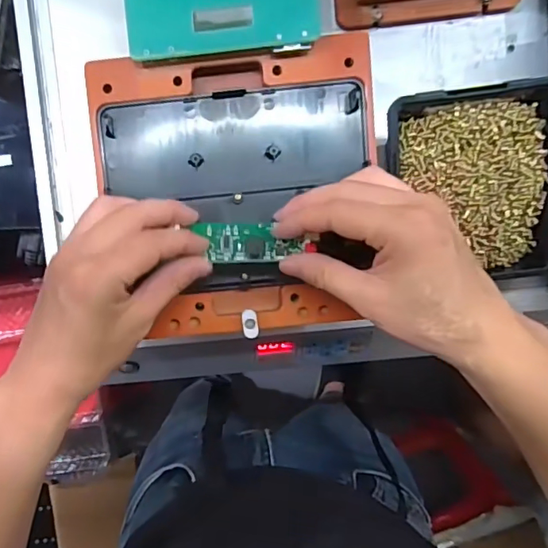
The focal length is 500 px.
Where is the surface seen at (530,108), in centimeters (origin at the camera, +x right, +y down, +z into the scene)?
(17.9, -11.7, 39.8)

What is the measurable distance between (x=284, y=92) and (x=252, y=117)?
1.11 inches

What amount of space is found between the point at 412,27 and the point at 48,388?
1.299ft

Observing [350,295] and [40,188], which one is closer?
[350,295]

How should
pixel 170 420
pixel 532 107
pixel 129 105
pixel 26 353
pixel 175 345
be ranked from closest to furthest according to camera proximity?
pixel 26 353
pixel 129 105
pixel 532 107
pixel 175 345
pixel 170 420

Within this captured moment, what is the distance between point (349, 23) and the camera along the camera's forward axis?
0.426m

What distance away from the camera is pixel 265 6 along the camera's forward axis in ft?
1.145

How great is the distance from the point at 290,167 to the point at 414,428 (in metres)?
1.047

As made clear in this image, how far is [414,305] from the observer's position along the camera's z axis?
0.296 meters

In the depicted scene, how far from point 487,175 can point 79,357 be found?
310 mm

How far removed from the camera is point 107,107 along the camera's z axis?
345mm

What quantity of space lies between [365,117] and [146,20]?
0.164 m

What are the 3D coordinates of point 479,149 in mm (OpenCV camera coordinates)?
(142, -87, 388)

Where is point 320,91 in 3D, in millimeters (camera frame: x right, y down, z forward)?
(29, -126, 365)

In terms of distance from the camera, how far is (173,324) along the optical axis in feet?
1.170

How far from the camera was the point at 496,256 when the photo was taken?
0.410 metres

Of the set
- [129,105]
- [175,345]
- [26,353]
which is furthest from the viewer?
[175,345]

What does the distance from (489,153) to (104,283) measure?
28.8cm

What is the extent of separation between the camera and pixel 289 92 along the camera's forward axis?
1.188 feet

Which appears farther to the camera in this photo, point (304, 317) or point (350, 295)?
point (304, 317)

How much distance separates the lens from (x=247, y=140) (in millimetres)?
362

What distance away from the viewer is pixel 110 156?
35.3 centimetres
